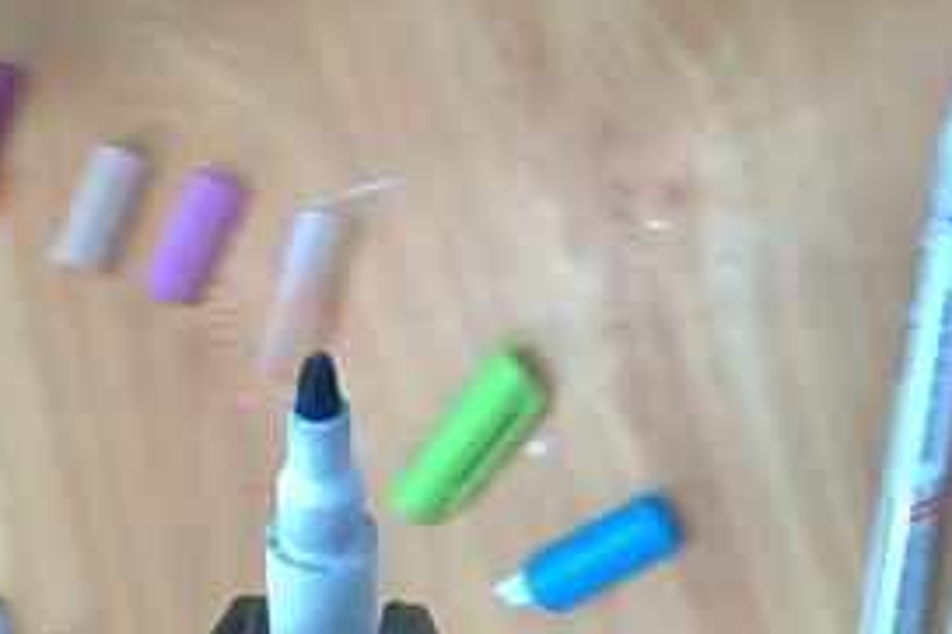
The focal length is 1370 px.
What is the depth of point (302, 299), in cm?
30.1
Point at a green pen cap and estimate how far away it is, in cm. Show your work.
Location: (502, 401)
Edge pixels: (414, 519), (529, 365)
Size in the image = √((529 - 414)² + (519 - 365)²) = 192 px
Physical size ≈ 4.1 cm
Depth = focal length × physical size / size in the image = 1370 × 4.1 / 192 = 29.3 cm
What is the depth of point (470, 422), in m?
0.280
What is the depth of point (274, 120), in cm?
31.1
